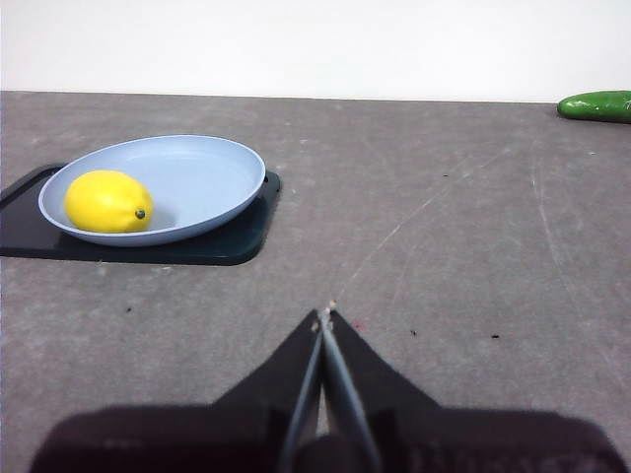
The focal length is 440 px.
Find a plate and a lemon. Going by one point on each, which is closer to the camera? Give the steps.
Plate: at (200, 179), depth: about 45.4 cm
Lemon: at (104, 201), depth: about 34.0 cm
Compare the depths: 34.0 < 45.4
Closer: lemon
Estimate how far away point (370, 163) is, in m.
0.522
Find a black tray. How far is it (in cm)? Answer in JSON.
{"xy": [27, 236], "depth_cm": 38.0}
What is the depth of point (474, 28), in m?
0.671
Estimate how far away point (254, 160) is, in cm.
44.4
